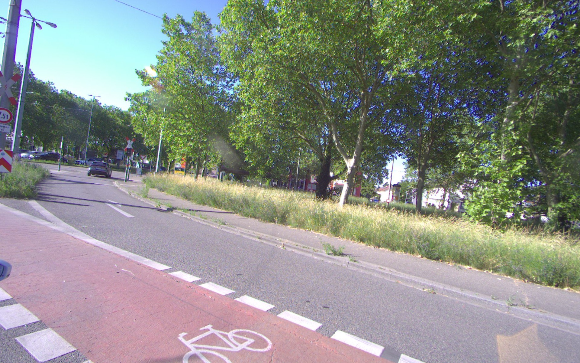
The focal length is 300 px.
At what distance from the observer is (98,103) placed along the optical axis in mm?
79117

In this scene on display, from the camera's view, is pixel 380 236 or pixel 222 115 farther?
pixel 222 115

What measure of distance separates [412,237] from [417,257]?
0.98 meters

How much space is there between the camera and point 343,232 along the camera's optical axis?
9835 mm

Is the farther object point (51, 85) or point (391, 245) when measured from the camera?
point (51, 85)

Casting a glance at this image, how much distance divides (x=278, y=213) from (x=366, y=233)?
4.10 metres

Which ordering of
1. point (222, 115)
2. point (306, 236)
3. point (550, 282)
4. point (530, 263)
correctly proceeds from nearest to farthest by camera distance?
point (550, 282) → point (530, 263) → point (306, 236) → point (222, 115)

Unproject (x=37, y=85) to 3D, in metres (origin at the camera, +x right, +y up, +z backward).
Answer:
(-52.17, 20.58, -61.36)

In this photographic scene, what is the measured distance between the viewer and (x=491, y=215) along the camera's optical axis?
39.2 ft

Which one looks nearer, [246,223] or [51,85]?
[246,223]

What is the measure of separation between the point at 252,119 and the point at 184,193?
5615mm

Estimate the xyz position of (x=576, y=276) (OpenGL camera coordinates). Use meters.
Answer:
(6.11, -1.79, -6.38)

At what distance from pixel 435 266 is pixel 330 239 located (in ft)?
10.1

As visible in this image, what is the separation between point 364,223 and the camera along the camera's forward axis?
9.94 metres

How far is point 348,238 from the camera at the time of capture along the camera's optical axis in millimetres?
9536

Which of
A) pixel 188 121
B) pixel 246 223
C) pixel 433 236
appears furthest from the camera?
pixel 188 121

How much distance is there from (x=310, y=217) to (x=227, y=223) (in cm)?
295

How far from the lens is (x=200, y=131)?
2658 cm

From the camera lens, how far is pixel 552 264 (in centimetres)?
638

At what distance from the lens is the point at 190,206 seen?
14.6m

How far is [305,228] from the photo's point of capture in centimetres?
1073

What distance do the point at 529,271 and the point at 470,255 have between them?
3.93 ft

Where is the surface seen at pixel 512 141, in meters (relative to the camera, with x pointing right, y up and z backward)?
(8.27, 1.74, -11.17)
